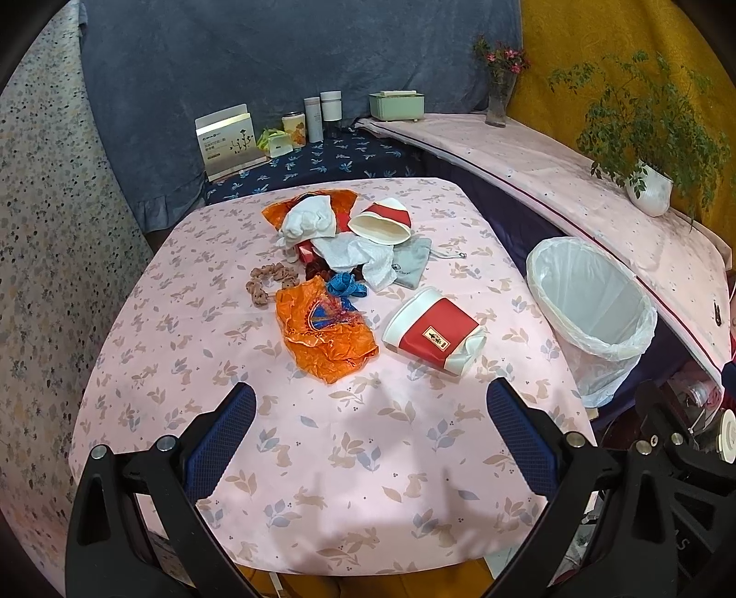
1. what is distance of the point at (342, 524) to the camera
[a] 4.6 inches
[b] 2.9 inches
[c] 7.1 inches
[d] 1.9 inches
c
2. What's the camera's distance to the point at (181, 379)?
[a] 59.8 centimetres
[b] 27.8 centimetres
b
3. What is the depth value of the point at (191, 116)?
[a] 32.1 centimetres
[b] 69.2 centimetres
b
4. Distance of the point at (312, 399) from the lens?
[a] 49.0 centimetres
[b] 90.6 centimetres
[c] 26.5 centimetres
c
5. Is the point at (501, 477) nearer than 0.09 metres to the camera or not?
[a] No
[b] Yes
a
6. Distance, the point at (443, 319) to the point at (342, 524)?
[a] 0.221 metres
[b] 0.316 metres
a
